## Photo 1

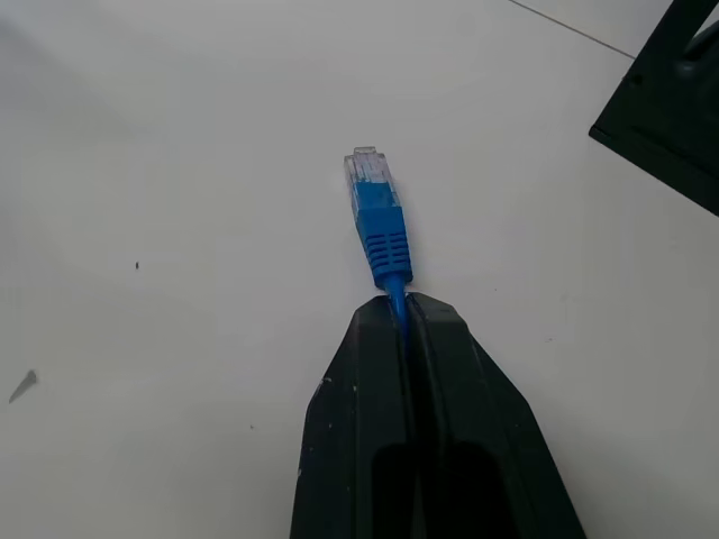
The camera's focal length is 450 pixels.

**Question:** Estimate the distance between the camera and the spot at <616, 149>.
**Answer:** Estimated at 15.0 centimeters.

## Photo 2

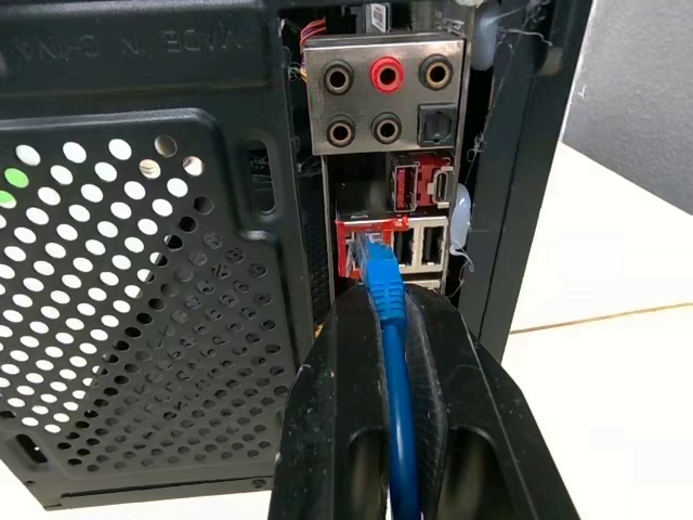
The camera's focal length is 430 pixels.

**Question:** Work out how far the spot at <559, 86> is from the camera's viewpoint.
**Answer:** Approximately 10.6 centimeters.

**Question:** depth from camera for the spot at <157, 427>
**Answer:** About 16.4 centimeters.

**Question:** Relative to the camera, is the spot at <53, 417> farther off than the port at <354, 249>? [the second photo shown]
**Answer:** Yep

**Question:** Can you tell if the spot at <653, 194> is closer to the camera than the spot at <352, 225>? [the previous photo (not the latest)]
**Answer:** Nope

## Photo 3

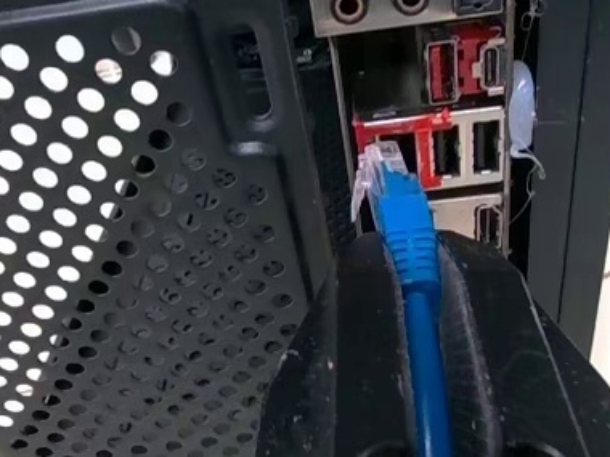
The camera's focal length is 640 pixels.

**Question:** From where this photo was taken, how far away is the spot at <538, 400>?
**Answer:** The depth is 6.0 centimeters.

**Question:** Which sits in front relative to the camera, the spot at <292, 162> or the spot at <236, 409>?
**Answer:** The spot at <292, 162>.

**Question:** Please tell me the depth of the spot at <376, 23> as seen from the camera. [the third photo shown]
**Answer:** The depth is 11.9 centimeters.

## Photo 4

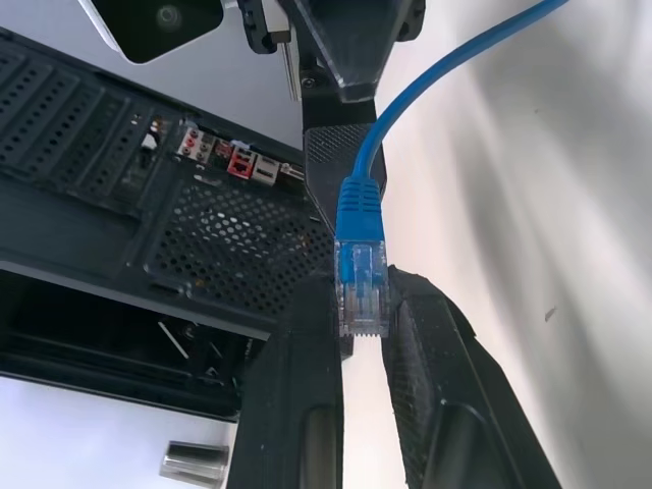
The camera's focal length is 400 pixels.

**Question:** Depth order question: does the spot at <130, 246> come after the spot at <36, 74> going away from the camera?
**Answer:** Nope

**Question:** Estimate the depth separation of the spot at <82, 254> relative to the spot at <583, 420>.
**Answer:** It's 14.3 centimeters deeper.

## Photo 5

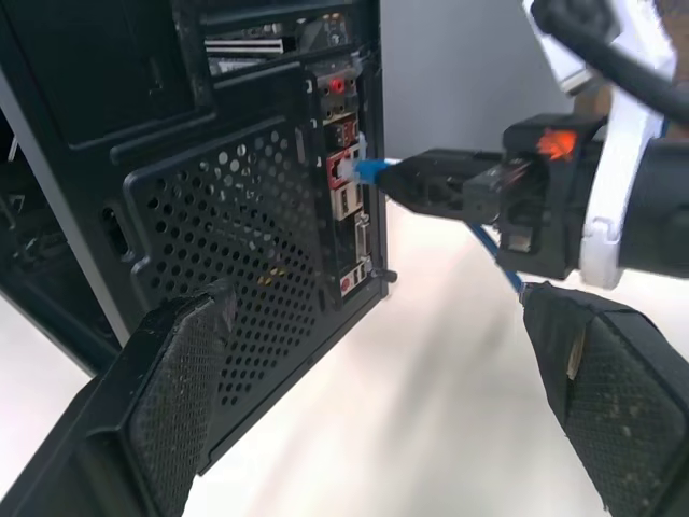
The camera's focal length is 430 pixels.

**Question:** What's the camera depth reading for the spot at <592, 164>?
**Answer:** I'd say 14.4 centimeters.

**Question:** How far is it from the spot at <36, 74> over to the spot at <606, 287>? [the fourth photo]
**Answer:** About 40.6 centimeters, straight-line.

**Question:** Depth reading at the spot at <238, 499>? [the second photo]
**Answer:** Around 18.9 centimeters.

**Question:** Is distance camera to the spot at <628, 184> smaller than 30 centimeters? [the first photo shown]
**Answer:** Yep

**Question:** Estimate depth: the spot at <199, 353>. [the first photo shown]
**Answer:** Close to 10.1 centimeters.

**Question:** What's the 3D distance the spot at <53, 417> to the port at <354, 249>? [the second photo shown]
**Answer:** My estimate is 12.7 centimeters.

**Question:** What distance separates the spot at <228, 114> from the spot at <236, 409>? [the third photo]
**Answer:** The distance is about 9.5 centimeters.

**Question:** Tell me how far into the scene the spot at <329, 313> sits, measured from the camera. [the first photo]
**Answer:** 10.8 centimeters or so.

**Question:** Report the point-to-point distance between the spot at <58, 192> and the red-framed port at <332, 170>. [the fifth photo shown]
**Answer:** About 14.3 centimeters, straight-line.

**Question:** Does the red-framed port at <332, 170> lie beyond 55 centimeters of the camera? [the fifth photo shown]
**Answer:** Nope

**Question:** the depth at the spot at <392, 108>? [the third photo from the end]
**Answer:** I'd say 13.5 centimeters.

